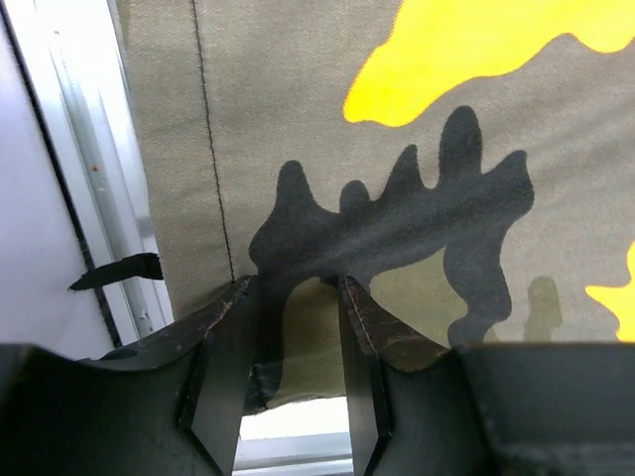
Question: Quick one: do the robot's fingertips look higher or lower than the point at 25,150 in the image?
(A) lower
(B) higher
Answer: (A)

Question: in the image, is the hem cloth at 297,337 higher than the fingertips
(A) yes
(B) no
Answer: (B)

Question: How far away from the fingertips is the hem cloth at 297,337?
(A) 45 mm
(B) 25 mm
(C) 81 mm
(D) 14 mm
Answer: (B)

